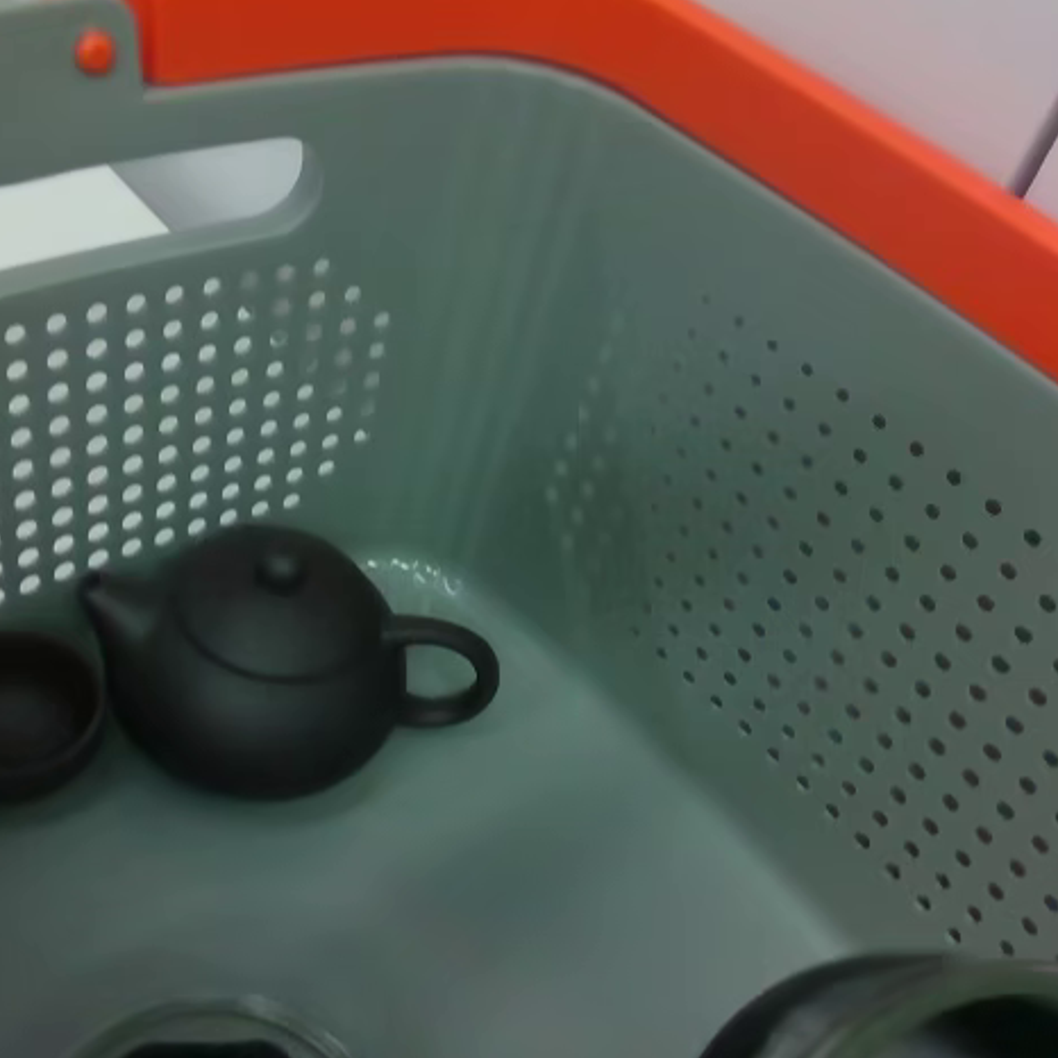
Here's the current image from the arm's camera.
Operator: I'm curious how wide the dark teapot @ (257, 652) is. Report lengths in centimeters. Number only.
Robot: 8.1
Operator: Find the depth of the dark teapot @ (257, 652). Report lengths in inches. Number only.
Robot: 13.5
